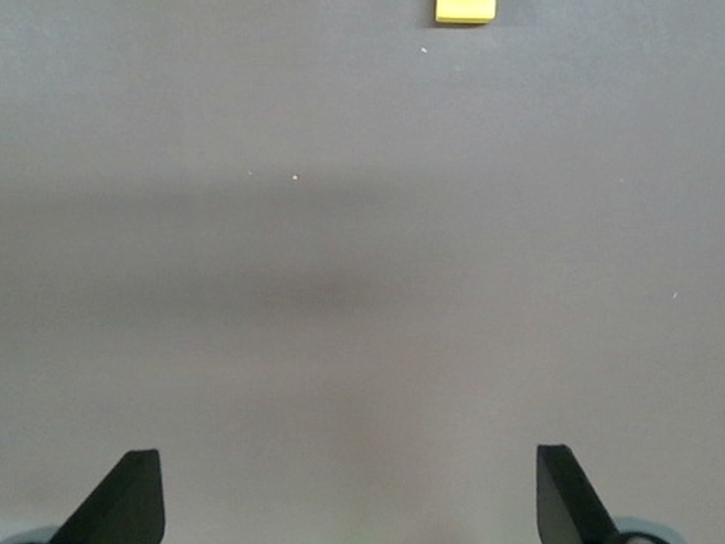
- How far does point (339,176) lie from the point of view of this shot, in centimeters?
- 61.5 centimeters.
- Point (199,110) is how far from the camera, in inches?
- 24.1 inches.
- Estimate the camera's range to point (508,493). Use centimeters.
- 68.5 centimeters.
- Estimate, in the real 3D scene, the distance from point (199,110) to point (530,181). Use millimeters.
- 325 millimeters.
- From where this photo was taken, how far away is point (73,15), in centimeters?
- 60.1 centimeters.
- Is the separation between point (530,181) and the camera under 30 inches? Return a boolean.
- True
